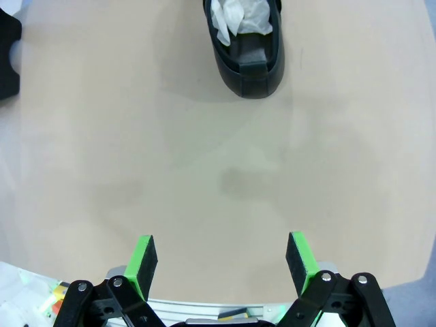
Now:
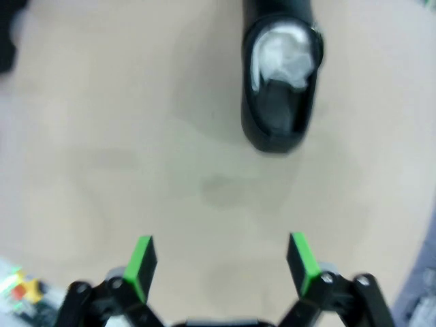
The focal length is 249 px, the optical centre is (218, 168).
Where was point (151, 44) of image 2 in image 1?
[134, 37]
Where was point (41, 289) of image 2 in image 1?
hidden
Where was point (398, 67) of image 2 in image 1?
out of view
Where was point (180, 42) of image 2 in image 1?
[159, 28]
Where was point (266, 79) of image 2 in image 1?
[235, 34]
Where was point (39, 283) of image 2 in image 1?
hidden
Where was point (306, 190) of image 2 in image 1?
[307, 133]
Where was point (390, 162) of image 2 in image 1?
[385, 90]
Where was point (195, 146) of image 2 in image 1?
[190, 114]
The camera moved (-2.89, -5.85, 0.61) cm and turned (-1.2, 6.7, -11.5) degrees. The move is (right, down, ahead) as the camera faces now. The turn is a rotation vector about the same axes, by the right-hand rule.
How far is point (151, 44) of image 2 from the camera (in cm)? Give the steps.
Match in image 1: (134, 37)
Lens distortion: too large to triangulate
Depth ~ 28.3 cm
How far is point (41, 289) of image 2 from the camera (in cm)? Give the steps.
Match in image 1: hidden, so can't triangulate
Depth ~ 52.0 cm
